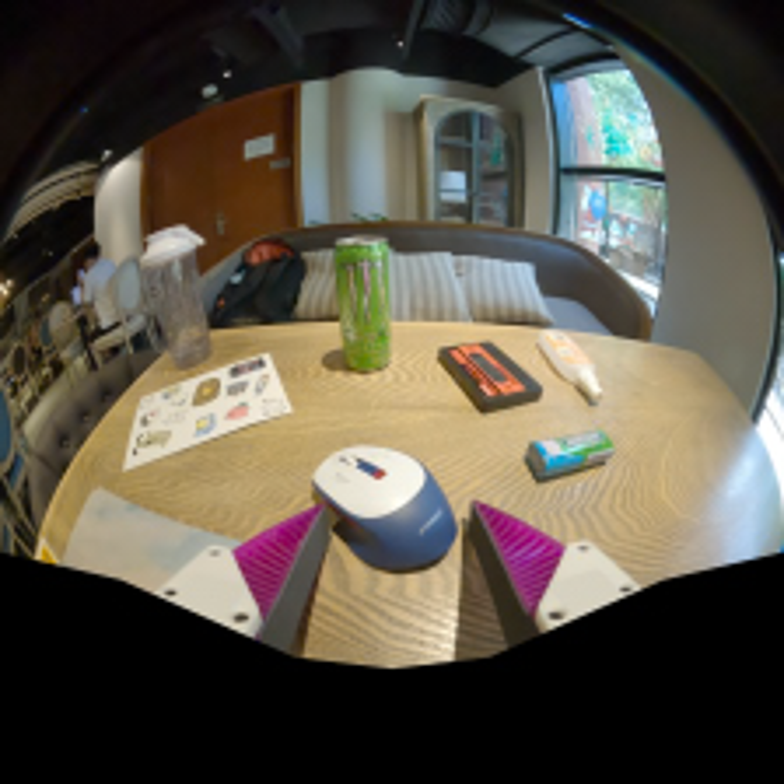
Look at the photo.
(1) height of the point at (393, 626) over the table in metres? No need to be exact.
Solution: 0.00 m
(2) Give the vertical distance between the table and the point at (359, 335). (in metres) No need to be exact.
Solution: 0.05 m
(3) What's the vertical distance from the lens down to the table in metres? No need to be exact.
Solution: 0.19 m
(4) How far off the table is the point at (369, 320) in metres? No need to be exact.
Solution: 0.07 m
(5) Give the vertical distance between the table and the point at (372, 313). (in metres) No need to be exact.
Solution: 0.07 m
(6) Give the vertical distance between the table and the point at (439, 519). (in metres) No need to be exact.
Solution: 0.03 m
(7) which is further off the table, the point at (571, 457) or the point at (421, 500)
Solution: the point at (421, 500)
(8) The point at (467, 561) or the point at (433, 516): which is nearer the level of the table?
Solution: the point at (467, 561)
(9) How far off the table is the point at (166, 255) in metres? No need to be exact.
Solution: 0.18 m
